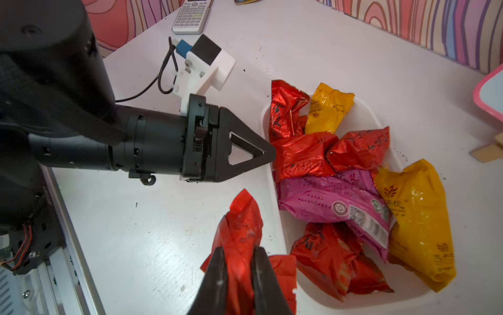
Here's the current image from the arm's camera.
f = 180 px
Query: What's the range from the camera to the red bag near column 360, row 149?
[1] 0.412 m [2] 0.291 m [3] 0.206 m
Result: 3
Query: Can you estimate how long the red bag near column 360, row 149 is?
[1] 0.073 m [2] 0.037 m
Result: 1
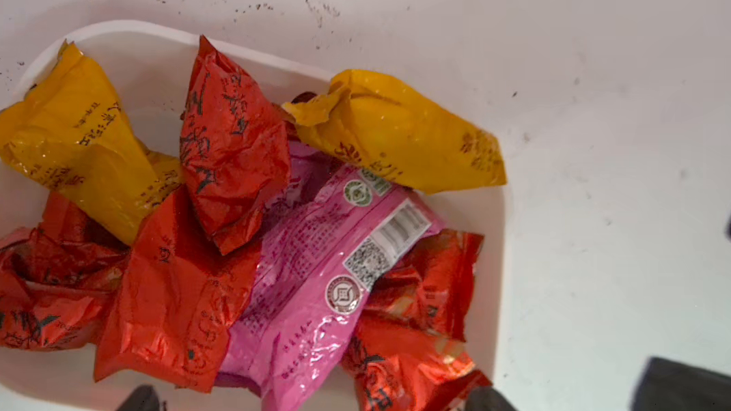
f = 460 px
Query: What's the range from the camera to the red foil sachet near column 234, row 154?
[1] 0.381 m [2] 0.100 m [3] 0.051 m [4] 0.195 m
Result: 4
